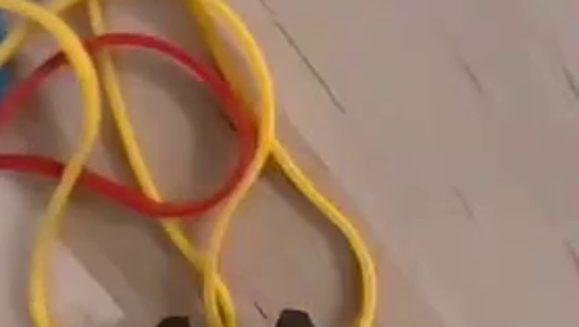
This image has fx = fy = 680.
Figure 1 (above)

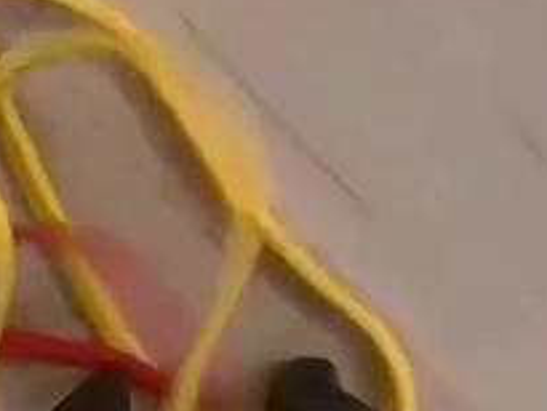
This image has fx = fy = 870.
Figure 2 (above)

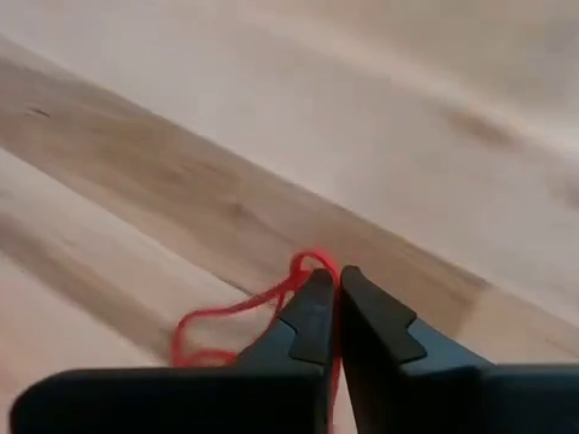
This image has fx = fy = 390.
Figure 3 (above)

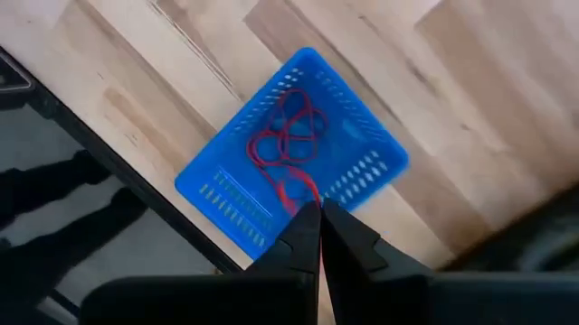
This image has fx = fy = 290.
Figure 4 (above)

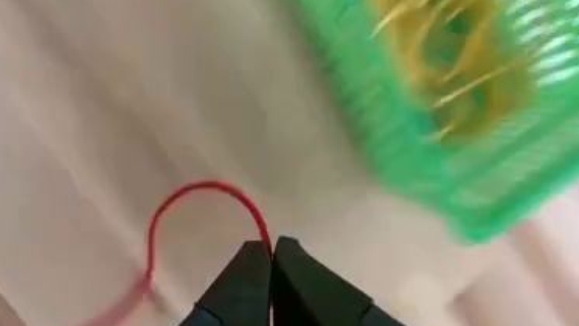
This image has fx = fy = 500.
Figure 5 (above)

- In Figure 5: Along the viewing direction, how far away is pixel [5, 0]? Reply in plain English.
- That's 16.8 cm.
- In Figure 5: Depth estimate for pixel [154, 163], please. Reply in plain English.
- Depth: 18.6 cm.
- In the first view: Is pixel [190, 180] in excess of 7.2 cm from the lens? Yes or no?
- Yes
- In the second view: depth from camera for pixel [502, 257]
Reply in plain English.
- Close to 10.6 cm.
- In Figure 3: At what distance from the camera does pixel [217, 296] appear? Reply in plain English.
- About 14.7 cm.
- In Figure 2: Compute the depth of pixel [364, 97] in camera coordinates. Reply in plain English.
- 10.1 cm.
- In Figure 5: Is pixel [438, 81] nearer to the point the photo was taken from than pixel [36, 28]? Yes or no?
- No
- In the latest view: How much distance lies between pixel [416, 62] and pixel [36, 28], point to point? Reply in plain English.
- My estimate is 14.8 cm.
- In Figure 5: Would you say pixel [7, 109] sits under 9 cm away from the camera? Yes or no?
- No
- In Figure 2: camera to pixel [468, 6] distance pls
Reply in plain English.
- It's 9.9 cm away.
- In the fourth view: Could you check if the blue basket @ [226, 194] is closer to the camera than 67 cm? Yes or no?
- Yes
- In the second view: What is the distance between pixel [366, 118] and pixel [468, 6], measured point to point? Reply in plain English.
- It's about 1.6 cm.
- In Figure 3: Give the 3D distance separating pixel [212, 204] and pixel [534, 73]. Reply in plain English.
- Somewhere around 11.1 cm.
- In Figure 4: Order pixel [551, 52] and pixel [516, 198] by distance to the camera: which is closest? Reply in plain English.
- Closer: pixel [551, 52]
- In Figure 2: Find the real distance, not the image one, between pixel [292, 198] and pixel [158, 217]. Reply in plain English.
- Around 1.6 cm.
